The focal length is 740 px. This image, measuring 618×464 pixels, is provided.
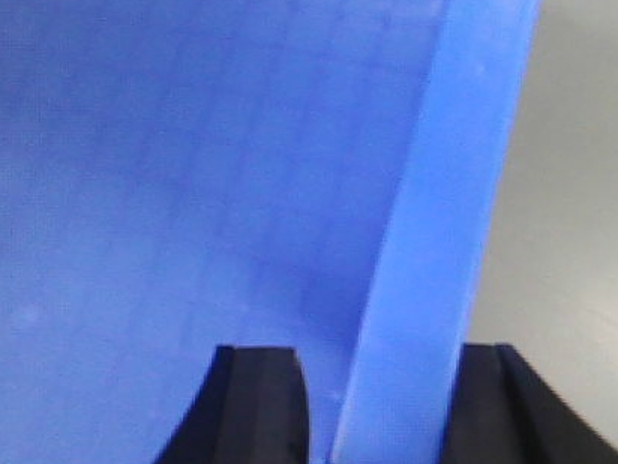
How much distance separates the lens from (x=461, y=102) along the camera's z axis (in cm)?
13.8

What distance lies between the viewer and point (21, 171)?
304mm

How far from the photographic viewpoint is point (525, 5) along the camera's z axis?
14.5 cm

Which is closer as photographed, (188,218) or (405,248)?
(405,248)

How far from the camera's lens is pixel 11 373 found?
0.28 metres

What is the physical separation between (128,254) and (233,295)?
44mm

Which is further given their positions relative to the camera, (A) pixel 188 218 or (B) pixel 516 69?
(A) pixel 188 218

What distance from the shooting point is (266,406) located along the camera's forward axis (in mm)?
98

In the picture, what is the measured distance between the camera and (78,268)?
28.8 centimetres

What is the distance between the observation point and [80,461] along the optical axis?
0.26 meters

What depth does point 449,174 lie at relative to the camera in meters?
0.13

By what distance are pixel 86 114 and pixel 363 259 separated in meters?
0.13

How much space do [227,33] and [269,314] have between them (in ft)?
0.40

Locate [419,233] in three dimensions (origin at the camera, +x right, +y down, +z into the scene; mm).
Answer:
(19, 0, 126)

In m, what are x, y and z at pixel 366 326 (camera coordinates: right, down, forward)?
(0.009, 0.015, 0.118)

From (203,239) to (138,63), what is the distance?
0.277ft

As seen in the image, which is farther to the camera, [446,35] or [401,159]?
[401,159]

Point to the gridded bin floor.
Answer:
[147,158]
